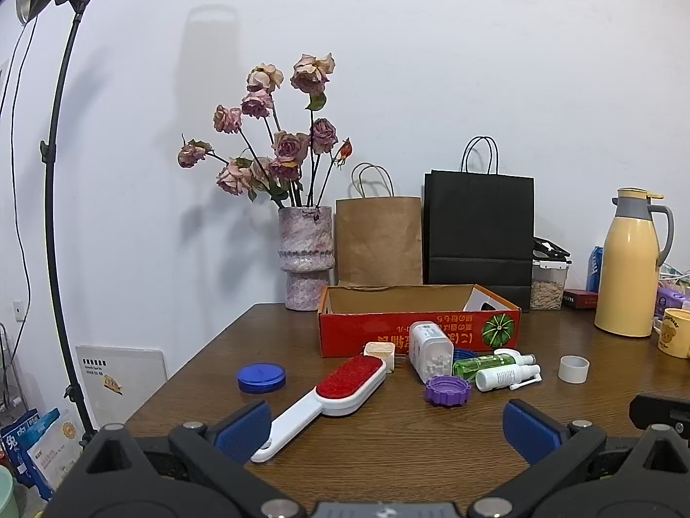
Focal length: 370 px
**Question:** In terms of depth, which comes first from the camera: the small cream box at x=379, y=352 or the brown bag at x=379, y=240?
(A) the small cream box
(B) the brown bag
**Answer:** (A) the small cream box

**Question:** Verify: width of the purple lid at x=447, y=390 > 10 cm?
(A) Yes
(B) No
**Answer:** (B) No

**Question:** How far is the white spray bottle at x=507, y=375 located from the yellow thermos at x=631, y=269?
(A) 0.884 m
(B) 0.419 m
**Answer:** (B) 0.419 m

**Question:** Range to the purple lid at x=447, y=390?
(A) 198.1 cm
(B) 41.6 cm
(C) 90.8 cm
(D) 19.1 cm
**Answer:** (B) 41.6 cm

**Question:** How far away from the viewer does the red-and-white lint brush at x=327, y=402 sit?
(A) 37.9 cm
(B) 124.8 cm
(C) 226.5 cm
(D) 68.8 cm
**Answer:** (A) 37.9 cm

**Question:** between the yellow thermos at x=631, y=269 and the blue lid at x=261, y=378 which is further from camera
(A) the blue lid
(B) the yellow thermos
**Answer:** (B) the yellow thermos

